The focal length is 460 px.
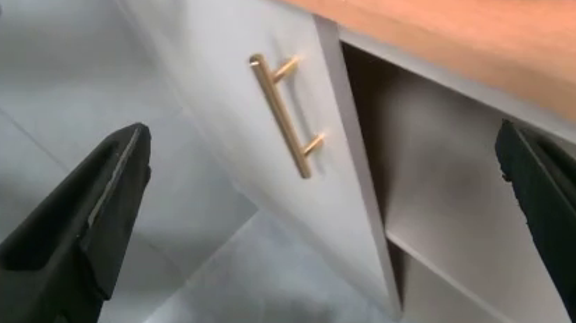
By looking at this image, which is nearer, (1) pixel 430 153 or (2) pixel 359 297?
(1) pixel 430 153

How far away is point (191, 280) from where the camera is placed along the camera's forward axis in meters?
1.047

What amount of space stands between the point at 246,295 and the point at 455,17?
2.909 feet

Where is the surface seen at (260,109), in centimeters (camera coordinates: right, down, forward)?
(-3.0, -5.7, 49.3)

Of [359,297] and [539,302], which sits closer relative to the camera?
[539,302]

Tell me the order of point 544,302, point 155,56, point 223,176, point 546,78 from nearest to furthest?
point 546,78 < point 544,302 < point 155,56 < point 223,176

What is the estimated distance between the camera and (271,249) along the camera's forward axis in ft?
3.378

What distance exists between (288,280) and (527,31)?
862mm

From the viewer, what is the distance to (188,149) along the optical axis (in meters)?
0.864

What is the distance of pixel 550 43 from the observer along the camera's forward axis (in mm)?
172

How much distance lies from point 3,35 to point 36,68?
62 millimetres

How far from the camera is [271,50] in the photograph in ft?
1.186

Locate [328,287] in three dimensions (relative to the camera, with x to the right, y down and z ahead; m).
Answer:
(0.082, 0.257, 0.945)

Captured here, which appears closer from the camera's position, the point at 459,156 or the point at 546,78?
the point at 546,78

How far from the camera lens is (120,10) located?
24.23 inches

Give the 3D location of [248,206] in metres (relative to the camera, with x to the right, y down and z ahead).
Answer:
(-0.091, 0.104, 1.066)

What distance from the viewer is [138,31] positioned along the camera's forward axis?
630mm

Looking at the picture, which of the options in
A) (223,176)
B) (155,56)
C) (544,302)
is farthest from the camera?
(223,176)

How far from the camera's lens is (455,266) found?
1.653 ft

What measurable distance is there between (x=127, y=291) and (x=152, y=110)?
0.414 meters

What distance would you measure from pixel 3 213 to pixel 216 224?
43.4 centimetres

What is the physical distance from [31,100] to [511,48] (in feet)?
2.073

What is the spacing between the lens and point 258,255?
3.391 ft
